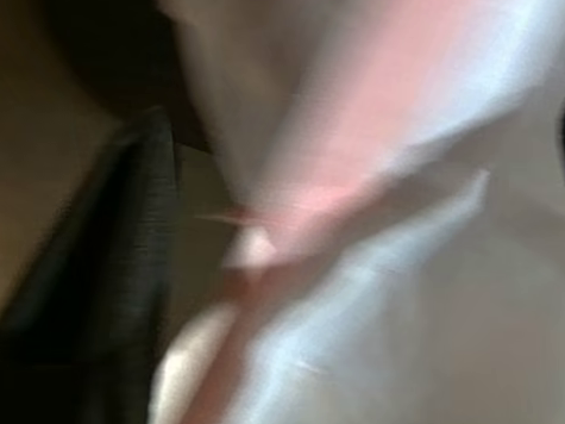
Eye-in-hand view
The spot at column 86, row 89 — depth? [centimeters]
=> 42.3
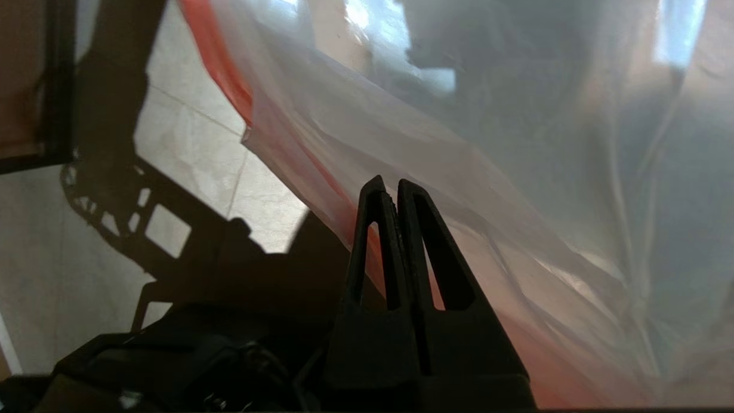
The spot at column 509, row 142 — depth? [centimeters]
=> 29.1
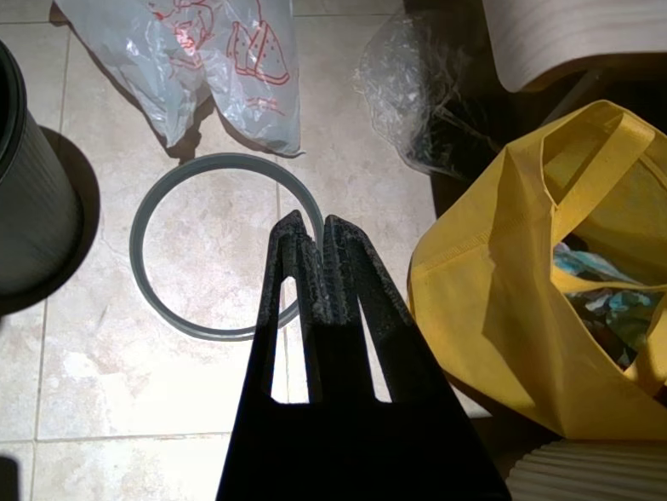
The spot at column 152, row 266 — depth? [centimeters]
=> 67.9
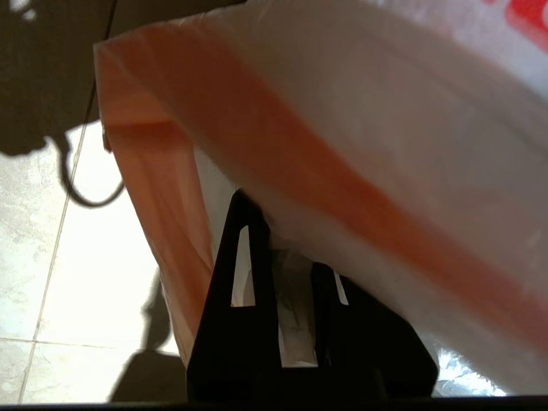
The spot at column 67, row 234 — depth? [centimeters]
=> 35.4
